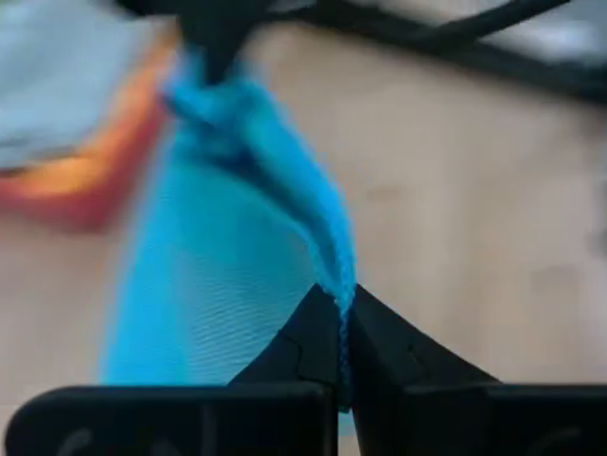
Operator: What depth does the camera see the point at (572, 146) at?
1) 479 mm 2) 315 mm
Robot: 1
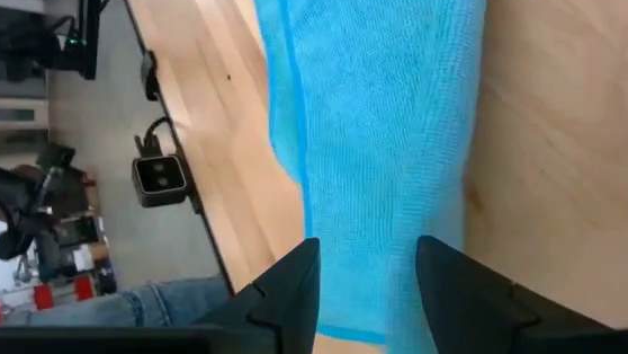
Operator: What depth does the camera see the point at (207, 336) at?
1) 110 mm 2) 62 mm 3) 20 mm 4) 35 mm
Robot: 4
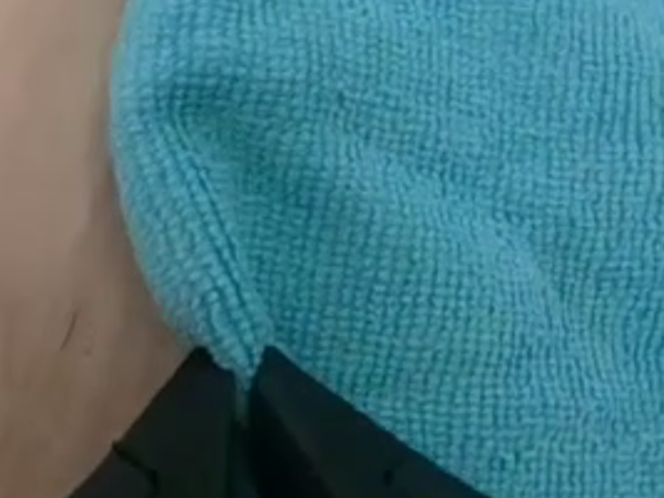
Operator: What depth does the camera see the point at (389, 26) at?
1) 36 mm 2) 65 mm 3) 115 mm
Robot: 3
